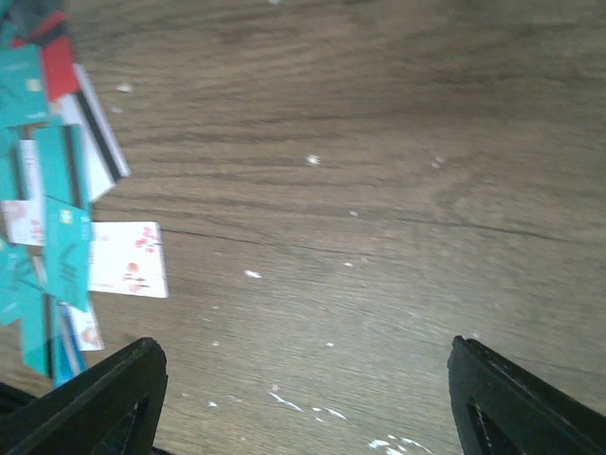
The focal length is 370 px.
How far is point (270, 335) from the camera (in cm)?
22.6
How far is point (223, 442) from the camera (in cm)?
25.8
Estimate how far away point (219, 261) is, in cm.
23.3
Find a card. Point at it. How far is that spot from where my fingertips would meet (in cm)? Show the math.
Where the fingertips would meet: at (307, 360), depth ≈ 9.5 cm
Card: at (127, 260), depth ≈ 26.5 cm
Ahead = object depth - fingertip depth = 26.5 - 9.5 = 17.0 cm
Right of the fingertips ≈ -12.7 cm
Down from the fingertips ≈ -1.1 cm
Total distance = √(ahead² + right² + down²) = √(17.0² + (-12.7)² + (-1.1)²) = 21.2 cm
